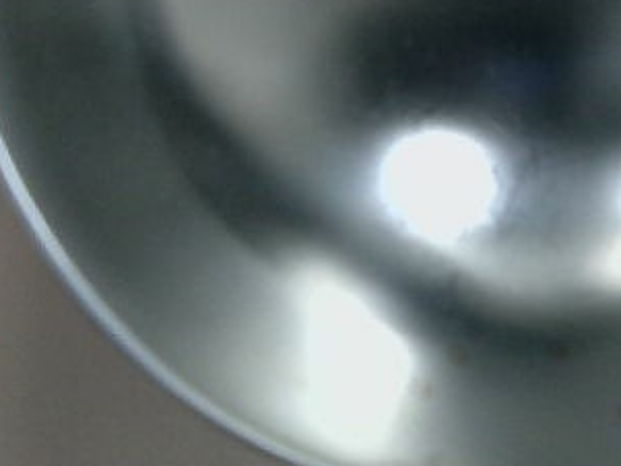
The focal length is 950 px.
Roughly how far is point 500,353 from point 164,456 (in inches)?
10.74

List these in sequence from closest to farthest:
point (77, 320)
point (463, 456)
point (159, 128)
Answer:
point (463, 456), point (159, 128), point (77, 320)

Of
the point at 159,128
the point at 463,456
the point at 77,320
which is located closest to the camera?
the point at 463,456

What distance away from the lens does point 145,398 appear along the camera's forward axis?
1.171 feet

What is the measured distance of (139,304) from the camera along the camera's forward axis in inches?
4.16

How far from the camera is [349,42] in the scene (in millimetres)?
122

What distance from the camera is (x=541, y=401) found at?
10.5 centimetres

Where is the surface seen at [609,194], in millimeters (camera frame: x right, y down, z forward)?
(38, -5, 120)

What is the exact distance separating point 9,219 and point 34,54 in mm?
236

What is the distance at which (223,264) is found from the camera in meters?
0.115

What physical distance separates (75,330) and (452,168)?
0.823 feet

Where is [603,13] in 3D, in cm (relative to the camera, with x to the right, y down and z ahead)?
(3.8, -2.8, 11.8)

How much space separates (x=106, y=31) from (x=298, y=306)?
4.0 cm

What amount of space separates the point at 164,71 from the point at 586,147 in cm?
5.4

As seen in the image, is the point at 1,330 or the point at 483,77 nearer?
the point at 483,77

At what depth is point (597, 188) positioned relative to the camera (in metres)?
0.120

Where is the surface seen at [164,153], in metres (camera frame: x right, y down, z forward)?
(-0.018, -0.010, 0.118)

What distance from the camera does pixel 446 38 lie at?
0.121 meters

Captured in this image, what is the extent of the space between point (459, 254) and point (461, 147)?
0.046 feet

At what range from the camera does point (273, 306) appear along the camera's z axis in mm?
113

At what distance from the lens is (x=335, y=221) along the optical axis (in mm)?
121

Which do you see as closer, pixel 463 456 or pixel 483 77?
pixel 463 456

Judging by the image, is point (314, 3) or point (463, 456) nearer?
point (463, 456)
